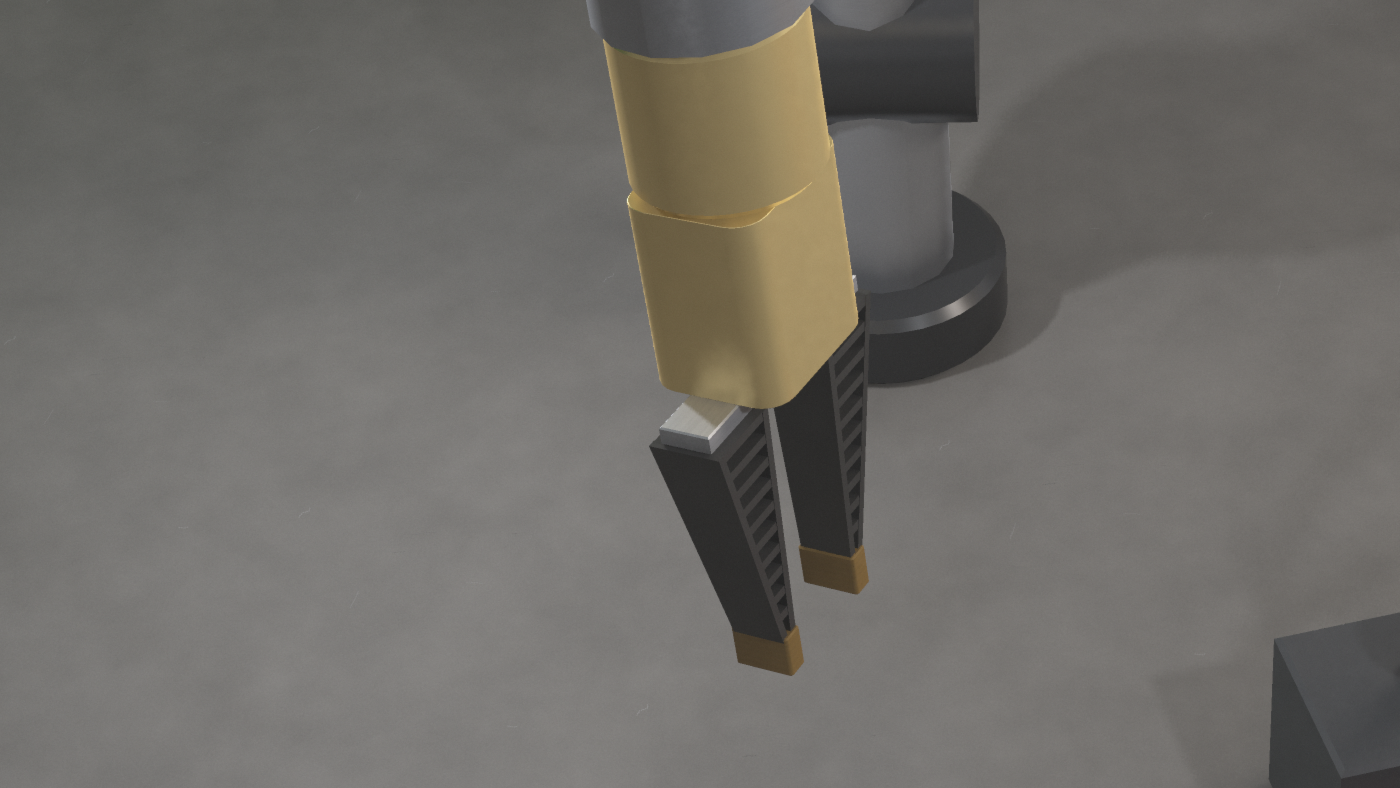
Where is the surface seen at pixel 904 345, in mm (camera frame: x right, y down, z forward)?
(86, -20, 1488)

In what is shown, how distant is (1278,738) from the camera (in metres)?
1.29

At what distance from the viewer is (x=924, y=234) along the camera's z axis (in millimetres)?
1485

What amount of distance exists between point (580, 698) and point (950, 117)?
27.9cm

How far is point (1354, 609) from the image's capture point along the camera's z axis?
1384 mm

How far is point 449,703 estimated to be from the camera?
4.543ft

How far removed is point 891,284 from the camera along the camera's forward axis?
1495mm

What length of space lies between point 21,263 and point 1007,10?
48.1cm

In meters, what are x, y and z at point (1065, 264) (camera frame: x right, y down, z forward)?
(0.160, -0.057, 1.557)

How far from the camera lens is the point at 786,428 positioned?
1.06m

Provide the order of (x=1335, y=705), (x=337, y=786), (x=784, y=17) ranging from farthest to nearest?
(x=337, y=786) → (x=1335, y=705) → (x=784, y=17)

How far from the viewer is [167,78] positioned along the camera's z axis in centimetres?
171.8

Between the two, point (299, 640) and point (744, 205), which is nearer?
point (744, 205)

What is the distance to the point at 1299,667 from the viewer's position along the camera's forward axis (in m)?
1.26

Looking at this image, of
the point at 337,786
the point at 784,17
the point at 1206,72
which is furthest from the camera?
the point at 1206,72

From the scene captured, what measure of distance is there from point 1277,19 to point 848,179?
1.047ft

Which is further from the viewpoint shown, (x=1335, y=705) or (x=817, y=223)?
(x=1335, y=705)

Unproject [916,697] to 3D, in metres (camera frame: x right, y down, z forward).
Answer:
(0.083, 0.117, 1.367)

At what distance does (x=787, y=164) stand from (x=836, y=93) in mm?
466

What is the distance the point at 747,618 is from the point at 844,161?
0.44m

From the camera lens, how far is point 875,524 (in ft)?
4.73

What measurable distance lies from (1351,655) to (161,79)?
2.348 feet

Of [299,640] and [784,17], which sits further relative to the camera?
[299,640]
